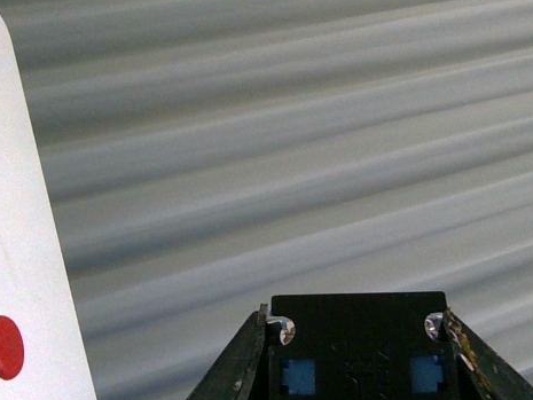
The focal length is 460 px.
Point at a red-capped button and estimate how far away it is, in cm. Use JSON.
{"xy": [0, 347], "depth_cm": 22.8}
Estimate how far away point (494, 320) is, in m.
1.01
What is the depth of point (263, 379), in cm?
7.7
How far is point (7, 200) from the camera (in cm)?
51.7
